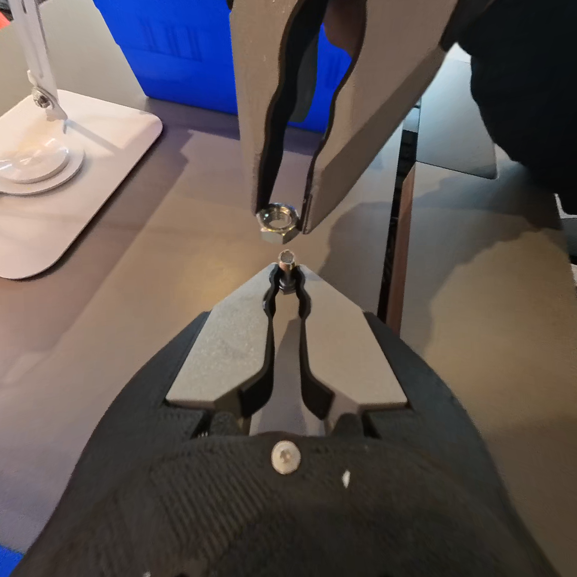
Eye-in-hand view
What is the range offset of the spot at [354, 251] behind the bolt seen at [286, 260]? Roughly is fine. 4 inches
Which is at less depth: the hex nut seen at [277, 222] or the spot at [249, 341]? the spot at [249, 341]
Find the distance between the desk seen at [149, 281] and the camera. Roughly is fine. 8 inches
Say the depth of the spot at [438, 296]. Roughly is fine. 8 inches
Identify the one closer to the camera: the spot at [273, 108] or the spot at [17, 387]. the spot at [273, 108]
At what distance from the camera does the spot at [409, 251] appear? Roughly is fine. 9 inches
